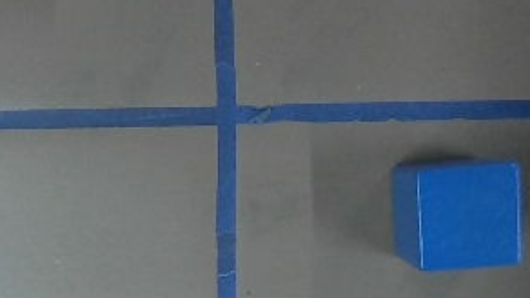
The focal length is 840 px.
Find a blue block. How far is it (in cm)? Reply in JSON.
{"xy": [456, 208], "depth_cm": 40.0}
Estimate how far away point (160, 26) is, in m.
0.43
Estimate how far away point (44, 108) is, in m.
0.44
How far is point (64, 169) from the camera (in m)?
0.45
